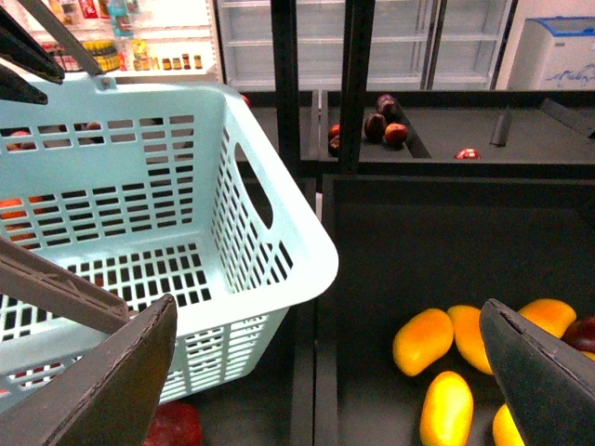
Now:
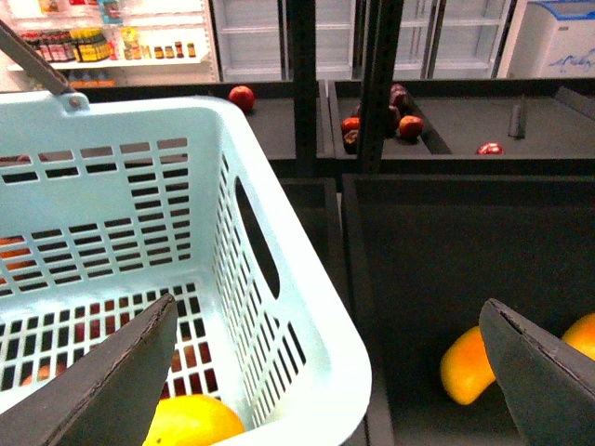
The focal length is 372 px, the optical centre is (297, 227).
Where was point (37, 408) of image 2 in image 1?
on the gripper
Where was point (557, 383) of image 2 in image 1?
on the gripper
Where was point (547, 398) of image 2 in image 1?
on the gripper
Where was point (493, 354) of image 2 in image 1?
on the gripper
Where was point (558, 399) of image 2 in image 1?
on the gripper
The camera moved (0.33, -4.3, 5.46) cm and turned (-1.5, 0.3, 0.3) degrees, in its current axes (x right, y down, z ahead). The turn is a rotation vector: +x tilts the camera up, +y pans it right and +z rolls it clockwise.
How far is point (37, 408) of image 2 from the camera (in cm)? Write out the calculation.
In image 1: it moves with the camera, so can't triangulate
Depth by eye ≈ 6.2 cm
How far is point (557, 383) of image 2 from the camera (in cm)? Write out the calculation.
In image 1: it moves with the camera, so can't triangulate
Depth by eye ≈ 7.4 cm
